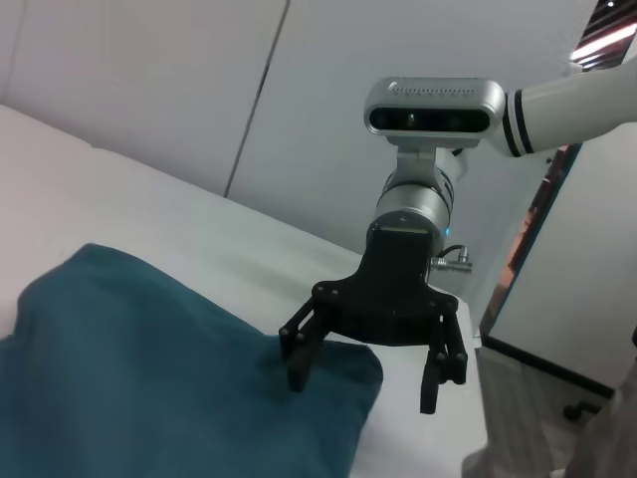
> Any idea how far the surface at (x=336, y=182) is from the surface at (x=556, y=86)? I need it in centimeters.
About 42.9 centimeters
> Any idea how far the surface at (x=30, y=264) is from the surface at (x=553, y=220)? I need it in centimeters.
About 252.8 centimeters
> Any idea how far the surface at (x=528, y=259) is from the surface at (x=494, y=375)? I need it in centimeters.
About 54.3 centimeters
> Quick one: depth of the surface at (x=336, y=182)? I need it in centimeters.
About 89.2 centimeters
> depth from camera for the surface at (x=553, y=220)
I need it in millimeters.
About 2665 millimeters
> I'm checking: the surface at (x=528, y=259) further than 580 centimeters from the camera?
No
